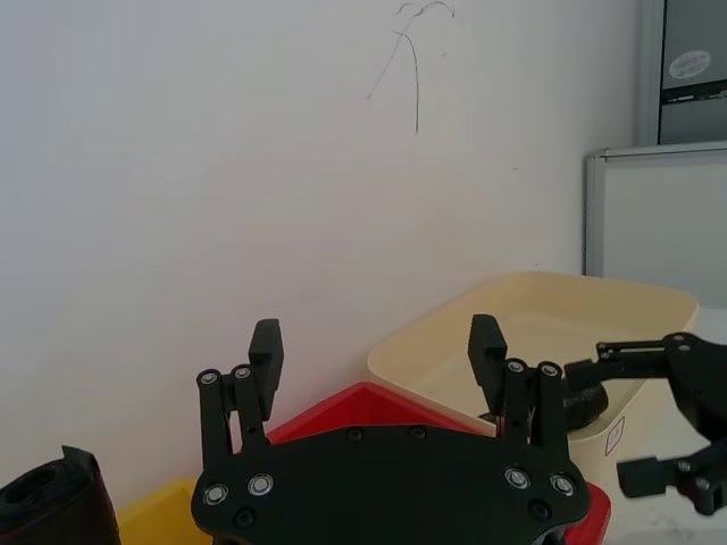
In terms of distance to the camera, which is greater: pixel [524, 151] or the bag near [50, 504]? pixel [524, 151]
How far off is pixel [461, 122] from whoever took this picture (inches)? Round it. 22 in
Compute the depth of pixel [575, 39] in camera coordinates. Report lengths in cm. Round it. 71 cm
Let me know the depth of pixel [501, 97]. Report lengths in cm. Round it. 60 cm
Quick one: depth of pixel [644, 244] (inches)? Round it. 30 in
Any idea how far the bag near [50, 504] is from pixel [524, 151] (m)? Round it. 0.65 m
